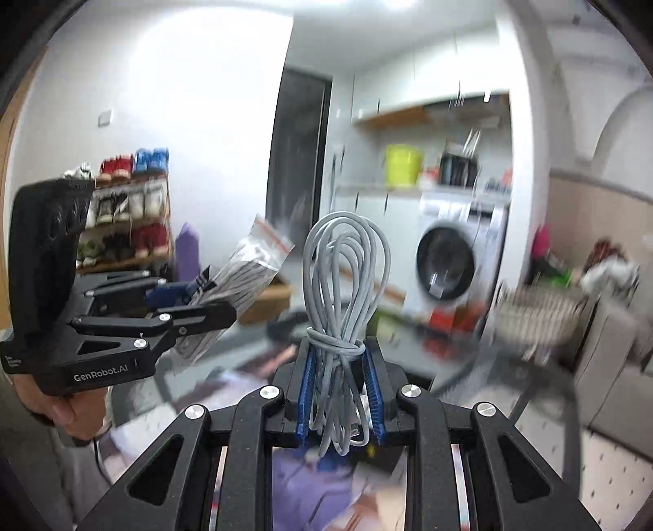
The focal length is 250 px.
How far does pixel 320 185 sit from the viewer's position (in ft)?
7.67

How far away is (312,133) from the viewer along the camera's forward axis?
215.2cm

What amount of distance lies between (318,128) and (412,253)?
158.5cm

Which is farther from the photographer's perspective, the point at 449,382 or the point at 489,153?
the point at 489,153

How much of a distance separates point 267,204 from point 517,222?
2.03 m

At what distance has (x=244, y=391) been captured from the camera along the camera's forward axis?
328mm

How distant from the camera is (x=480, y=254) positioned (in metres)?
1.19

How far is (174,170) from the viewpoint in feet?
3.74

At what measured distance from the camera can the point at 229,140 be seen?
1255mm

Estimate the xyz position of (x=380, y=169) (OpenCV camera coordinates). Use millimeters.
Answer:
(444, -1230, 2512)

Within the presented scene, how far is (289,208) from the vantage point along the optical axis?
7.634ft

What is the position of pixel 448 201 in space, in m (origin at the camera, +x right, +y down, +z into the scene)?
(0.647, -0.483, 1.330)

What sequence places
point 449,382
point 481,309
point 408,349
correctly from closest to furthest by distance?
point 449,382 → point 408,349 → point 481,309

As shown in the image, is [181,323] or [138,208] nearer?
[181,323]

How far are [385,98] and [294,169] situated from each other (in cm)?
111.7

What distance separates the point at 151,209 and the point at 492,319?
188.9cm

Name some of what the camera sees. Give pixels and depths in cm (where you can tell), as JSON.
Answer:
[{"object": "washing machine", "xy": [449, 266], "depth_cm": 142.8}, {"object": "shoe rack", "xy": [126, 213]}, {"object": "bag", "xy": [244, 268], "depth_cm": 15.8}, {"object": "coiled grey cable", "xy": [342, 286]}]

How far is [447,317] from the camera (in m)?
1.13
